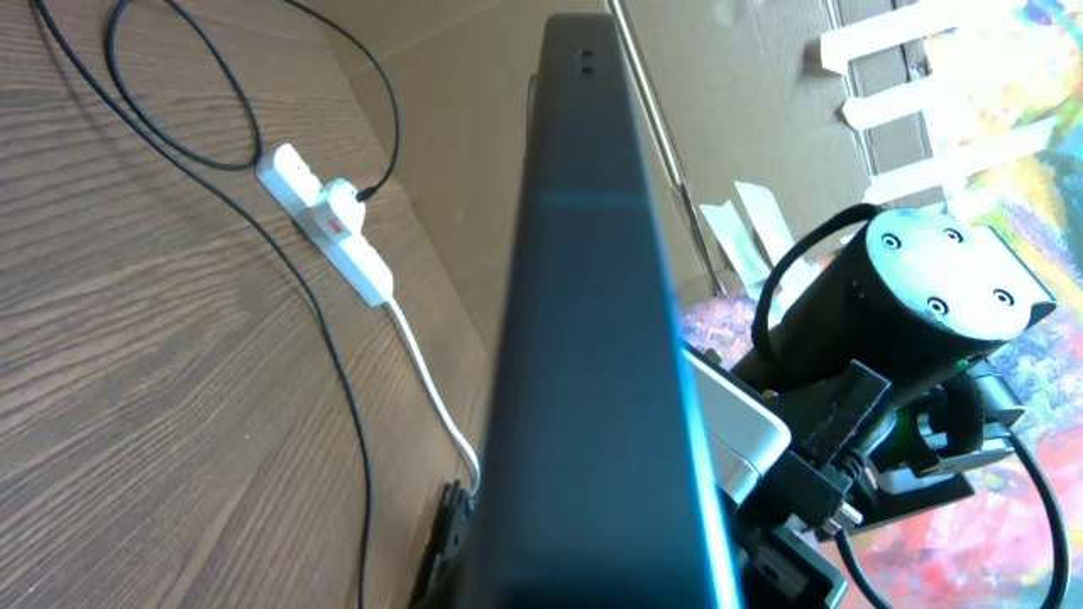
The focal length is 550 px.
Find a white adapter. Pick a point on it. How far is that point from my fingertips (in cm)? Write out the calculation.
Where the fingertips would meet: at (537, 500), depth: about 9.5 cm
White adapter: at (325, 208), depth: about 56.5 cm
Ahead = object depth - fingertip depth = 56.5 - 9.5 = 47.0 cm
Right of the fingertips: about -22.3 cm
Down from the fingertips: about -13.3 cm
Straight-line distance = sqrt(ahead^2 + right^2 + down^2) = sqrt(47.0^2 + (-22.3)^2 + (-13.3)^2) = 53.7 cm
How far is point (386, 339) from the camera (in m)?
0.671
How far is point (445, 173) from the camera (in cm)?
95.3
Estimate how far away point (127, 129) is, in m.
0.405
